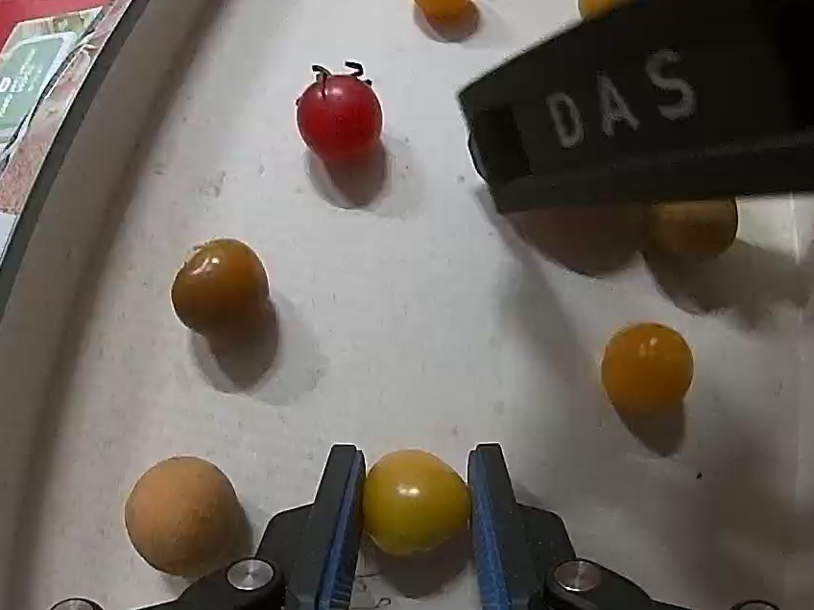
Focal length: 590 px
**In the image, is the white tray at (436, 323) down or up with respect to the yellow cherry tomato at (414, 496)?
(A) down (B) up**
B

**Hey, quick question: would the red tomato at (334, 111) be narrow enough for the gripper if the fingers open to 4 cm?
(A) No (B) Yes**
B

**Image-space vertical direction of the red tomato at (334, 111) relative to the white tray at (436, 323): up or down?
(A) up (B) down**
A

